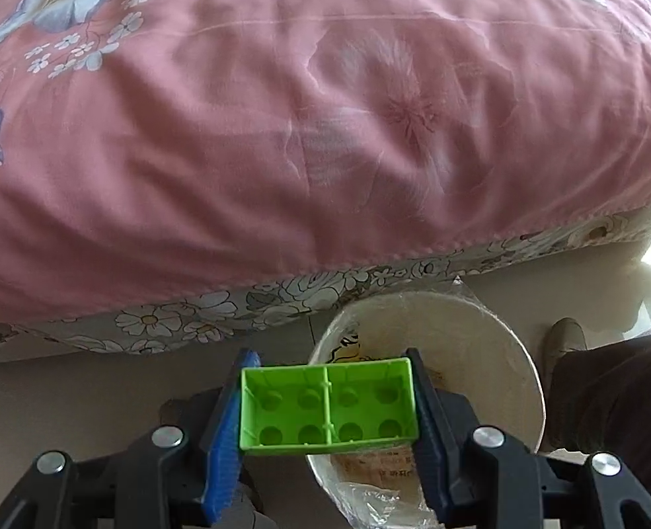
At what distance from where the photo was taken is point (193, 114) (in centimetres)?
20.9

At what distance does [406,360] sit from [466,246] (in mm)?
245

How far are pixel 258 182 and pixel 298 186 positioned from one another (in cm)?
2.3

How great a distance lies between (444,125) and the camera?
0.753ft

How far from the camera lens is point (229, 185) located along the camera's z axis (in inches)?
8.87

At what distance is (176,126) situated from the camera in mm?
209

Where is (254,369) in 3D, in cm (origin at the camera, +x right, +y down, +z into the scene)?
(-1.8, 2.7, 10.0)

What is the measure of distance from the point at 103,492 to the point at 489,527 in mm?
72

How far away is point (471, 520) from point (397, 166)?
0.674 ft

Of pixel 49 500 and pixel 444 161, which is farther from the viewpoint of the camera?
pixel 444 161

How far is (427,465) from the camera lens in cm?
8.1

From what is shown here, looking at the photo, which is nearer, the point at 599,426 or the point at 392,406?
the point at 392,406

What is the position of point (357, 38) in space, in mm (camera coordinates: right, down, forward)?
(19, -136, 216)

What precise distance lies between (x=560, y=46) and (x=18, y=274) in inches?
16.61

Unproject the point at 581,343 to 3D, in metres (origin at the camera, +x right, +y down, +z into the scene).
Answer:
(0.459, 0.143, 0.612)

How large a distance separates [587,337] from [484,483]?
78.6 cm

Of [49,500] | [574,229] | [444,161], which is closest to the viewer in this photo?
[49,500]

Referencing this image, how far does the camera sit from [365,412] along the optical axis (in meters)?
0.095

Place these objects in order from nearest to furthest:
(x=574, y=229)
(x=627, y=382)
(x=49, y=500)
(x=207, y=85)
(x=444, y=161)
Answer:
(x=49, y=500) < (x=207, y=85) < (x=444, y=161) < (x=627, y=382) < (x=574, y=229)

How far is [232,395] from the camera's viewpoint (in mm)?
93

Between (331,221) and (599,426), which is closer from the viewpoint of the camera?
(331,221)

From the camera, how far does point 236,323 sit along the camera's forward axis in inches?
14.52

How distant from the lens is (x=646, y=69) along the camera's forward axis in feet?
0.750
